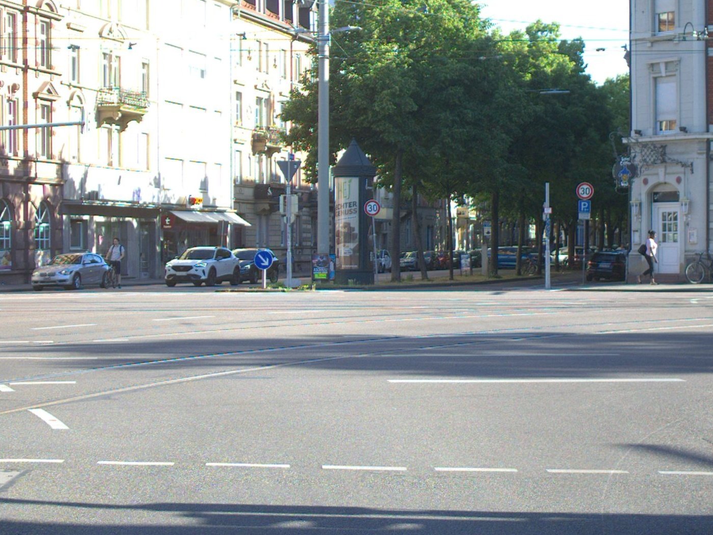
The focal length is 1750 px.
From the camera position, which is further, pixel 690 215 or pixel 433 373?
pixel 690 215

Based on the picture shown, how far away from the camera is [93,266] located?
65.9 metres

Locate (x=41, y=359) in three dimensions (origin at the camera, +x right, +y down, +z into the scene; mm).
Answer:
(-3523, 1018, 19491)

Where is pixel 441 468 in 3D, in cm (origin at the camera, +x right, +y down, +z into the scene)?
(54, 127, 1111)

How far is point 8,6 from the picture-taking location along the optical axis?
70.6m

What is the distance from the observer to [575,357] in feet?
65.8

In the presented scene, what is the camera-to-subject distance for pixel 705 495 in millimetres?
10189

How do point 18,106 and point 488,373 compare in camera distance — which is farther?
point 18,106

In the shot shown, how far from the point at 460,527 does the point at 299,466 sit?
2.25 meters

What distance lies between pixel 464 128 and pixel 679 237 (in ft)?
39.6

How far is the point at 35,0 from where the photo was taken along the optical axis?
72.7 metres

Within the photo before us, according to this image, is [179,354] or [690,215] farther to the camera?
[690,215]

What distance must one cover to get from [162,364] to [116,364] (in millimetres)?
498

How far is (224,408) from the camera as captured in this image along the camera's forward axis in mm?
14339

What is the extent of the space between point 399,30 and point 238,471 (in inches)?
2307

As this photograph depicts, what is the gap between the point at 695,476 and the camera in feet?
36.0

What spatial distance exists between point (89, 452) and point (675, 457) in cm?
390

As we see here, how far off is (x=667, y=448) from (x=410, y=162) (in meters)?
62.6

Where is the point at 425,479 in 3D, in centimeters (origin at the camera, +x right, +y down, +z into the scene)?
(42, 128, 1066)

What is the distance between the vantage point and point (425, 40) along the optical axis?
68.0m

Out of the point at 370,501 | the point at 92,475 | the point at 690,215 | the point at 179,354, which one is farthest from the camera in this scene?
the point at 690,215

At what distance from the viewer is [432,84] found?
221 ft

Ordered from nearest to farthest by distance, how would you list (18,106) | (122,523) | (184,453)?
(122,523) < (184,453) < (18,106)
